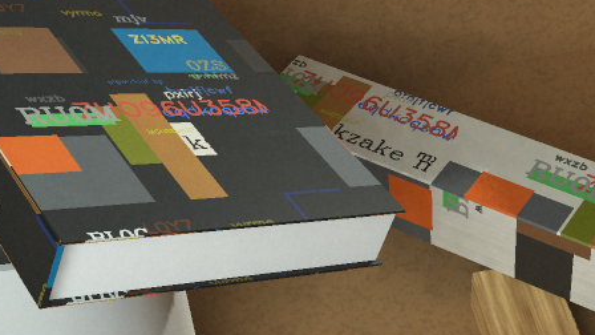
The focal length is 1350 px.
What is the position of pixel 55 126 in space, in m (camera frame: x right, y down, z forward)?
(-0.071, -0.012, 0.398)

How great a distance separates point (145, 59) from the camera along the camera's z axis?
1.481 ft

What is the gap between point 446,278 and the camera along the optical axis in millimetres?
571

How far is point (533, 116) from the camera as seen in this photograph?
2.089 ft

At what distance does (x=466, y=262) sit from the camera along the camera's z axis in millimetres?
577

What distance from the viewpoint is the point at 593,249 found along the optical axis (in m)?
0.503

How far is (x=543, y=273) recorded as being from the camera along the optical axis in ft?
1.732

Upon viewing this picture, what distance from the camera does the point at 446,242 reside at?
55.1cm

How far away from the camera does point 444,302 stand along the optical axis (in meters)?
0.562

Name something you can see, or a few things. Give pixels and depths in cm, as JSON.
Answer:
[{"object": "book", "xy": [109, 116], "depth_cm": 41.3}, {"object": "box", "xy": [522, 202], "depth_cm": 52.2}]
